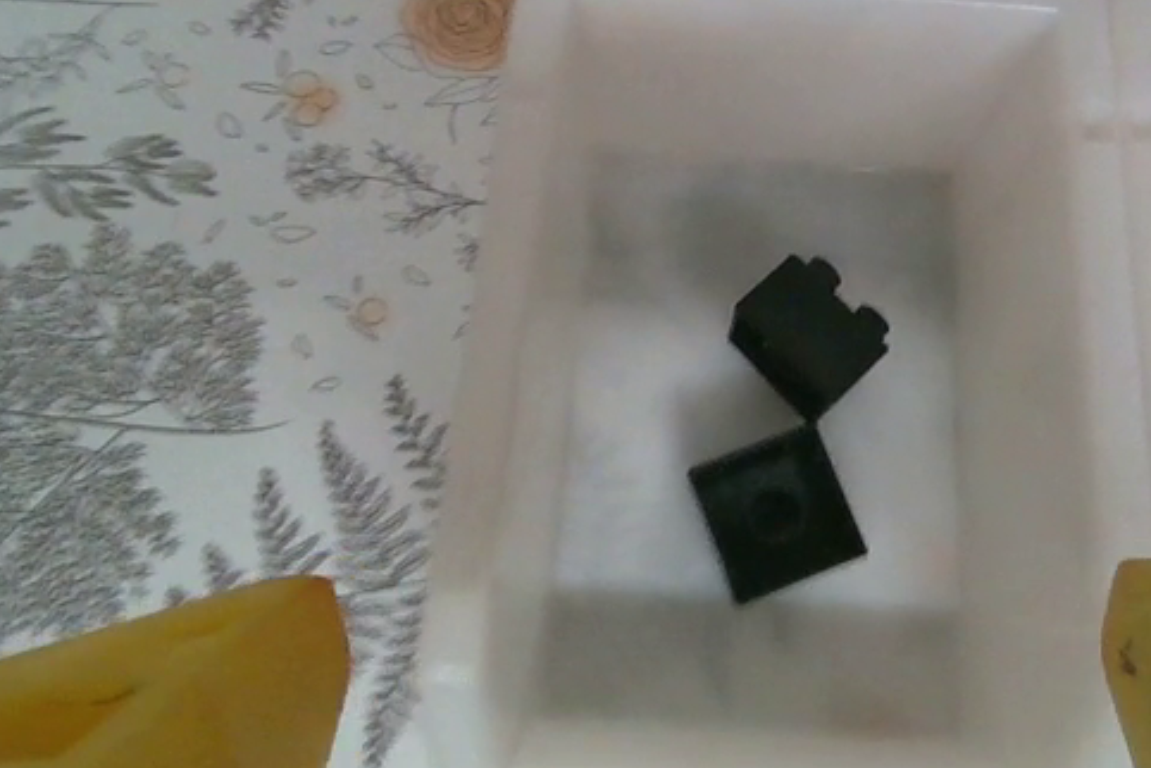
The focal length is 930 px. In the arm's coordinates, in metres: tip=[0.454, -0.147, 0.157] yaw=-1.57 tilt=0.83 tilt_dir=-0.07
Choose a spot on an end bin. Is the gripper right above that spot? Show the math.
End bin: pixel (520, 418)
Spot straight below the gripper: (681, 630)
Offset right in the picture ~ -0.030 m
Offset up in the picture ~ 0.035 m
Picture right, in the arm's axes = (cos(yaw), sin(yaw)) = (cos(-1.57), sin(-1.57)) = (0.001, -1.000)
Picture up, in the arm's axes = (-sin(yaw), cos(yaw)) = (1.000, 0.001)
Move = offset right * picture right + offset up * picture up = -0.030 * (0.001, -1.000) + 0.035 * (1.000, 0.001) = (0.035, 0.030) m
New position = tip + move = (0.454, -0.147) + (0.035, 0.030) = (0.489, -0.117) m
Distance to move = sqrt(0.035**2 + 0.030**2) = 0.046 m
Lined up (within 0.02 m)? 0.046 >= 0.02, so no
